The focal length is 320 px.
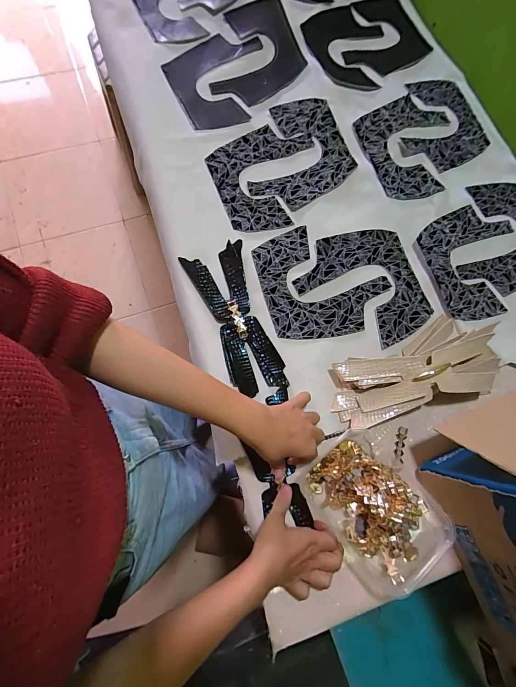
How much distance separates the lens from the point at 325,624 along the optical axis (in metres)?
0.391

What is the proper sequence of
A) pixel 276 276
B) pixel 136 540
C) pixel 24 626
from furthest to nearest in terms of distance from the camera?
1. pixel 276 276
2. pixel 136 540
3. pixel 24 626

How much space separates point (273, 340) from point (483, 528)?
1.075 ft

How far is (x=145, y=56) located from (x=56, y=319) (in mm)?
597

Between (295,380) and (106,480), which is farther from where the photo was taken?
(295,380)

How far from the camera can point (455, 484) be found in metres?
0.370

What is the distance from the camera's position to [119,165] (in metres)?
1.293

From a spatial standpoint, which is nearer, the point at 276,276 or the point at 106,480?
the point at 106,480

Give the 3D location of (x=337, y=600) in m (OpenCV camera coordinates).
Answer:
(0.099, 0.319, 0.398)

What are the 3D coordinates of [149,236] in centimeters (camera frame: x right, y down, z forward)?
(-43.5, -42.7, 128.4)

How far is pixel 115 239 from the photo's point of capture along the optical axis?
127.0 centimetres

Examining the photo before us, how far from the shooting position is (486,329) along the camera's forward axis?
465 millimetres

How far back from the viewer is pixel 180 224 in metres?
0.538

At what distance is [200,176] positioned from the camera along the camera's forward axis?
0.534 metres

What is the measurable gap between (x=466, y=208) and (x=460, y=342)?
0.247 meters

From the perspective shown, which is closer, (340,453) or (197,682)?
(340,453)

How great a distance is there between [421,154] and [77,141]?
4.597 feet

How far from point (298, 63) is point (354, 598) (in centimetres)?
82.5

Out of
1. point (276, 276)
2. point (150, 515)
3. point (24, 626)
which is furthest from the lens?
point (276, 276)

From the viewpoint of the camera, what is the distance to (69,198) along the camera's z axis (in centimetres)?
129.0

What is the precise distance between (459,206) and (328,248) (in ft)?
0.776

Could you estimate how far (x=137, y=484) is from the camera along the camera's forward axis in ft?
1.079

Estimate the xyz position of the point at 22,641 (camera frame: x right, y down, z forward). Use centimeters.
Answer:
(-9.3, 11.8, 12.7)
